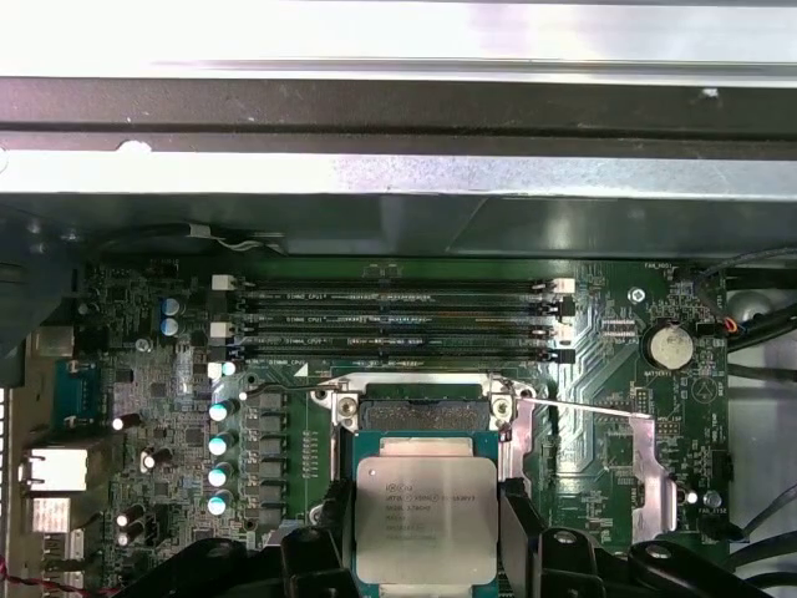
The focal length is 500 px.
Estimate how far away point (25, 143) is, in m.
0.079
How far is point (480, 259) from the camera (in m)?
0.228
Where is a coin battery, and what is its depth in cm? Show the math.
Pixel: (669, 345)
Edge pixels: (645, 347), (694, 347)
Span in pixels = 694 − 645 = 49 px
True span ≈ 2.3 cm
Depth = focal length × true span ÷ span in pixels = 500 × 2.3 ÷ 49 = 23.5 cm
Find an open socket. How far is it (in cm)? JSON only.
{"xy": [424, 412], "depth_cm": 22.4}
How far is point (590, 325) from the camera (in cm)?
23.0
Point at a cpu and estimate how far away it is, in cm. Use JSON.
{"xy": [424, 516], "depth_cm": 14.7}
